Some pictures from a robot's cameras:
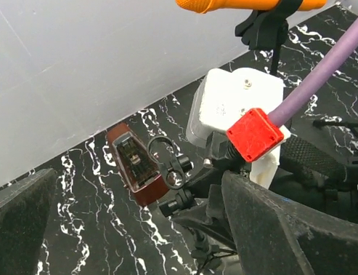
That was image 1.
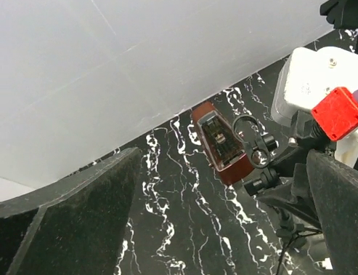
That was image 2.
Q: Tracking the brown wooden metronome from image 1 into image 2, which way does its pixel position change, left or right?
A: right
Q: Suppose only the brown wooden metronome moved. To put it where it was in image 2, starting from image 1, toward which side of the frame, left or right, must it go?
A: right
